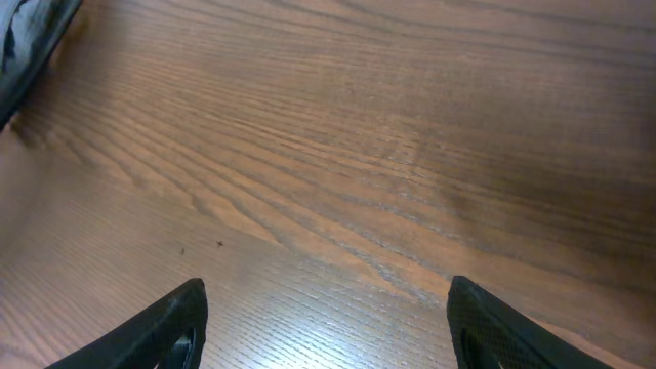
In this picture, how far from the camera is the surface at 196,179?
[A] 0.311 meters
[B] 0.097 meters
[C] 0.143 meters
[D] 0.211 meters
A
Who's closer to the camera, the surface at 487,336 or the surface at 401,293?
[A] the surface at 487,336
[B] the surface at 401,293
A
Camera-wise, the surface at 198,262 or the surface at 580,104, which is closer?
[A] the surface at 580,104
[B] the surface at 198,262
A
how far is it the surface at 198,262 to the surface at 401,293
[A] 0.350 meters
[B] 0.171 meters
B
